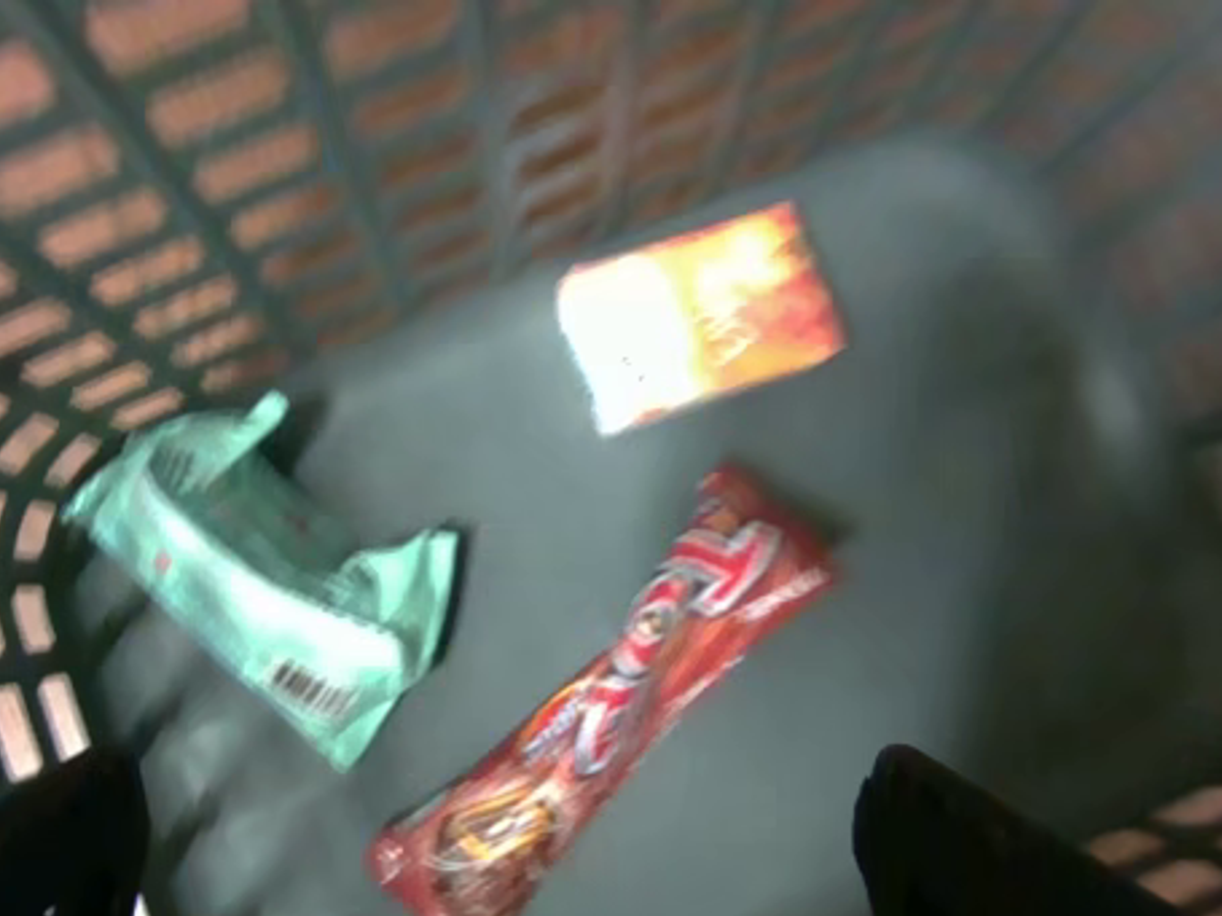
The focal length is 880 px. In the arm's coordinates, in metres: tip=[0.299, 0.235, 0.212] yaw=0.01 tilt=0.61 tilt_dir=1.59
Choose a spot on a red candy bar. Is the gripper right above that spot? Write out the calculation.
Red candy bar: at (463, 858)
Spot straight below the gripper: (493, 681)
Error right in the picture ≈ -0.007 m
Error up in the picture ≈ -0.050 m
Picture right, in the arm's axes = (cos(yaw), sin(yaw)) = (cos(0.01), sin(0.01)) = (1.000, 0.010)
Picture up, in the arm's axes = (-sin(yaw), cos(yaw)) = (-0.010, 1.000)
Move = error right × picture right + error up × picture up = -0.007 × (1.000, 0.010) + (-0.050) × (-0.010, 1.000) = (-0.007, -0.050) m
Goal = tip + move = (0.299, 0.235) + (-0.007, -0.050) = (0.292, 0.185) m
Length of the move = √((-0.007)² + (-0.050)²) = 0.050 m
Lined up (within 0.02 m)? 0.050 ≥ 0.02, so no
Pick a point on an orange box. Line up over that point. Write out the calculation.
Orange box: at (699, 318)
Spot straight below the gripper: (493, 681)
Error right in the picture ≈ 0.063 m
Error up in the picture ≈ 0.111 m
Picture right, in the arm's axes = (cos(yaw), sin(yaw)) = (cos(0.01), sin(0.01)) = (1.000, 0.010)
Picture up, in the arm's axes = (-sin(yaw), cos(yaw)) = (-0.010, 1.000)
Move = error right × picture right + error up × picture up = 0.063 × (1.000, 0.010) + 0.111 × (-0.010, 1.000) = (0.062, 0.112) m
Goal = tip + move = (0.299, 0.235) + (0.062, 0.112) = (0.361, 0.347) m
Length of the move = √(0.062² + 0.112²) = 0.128 m
Lined up to begin with (within 0.02 m)? 0.128 ≥ 0.02, so no
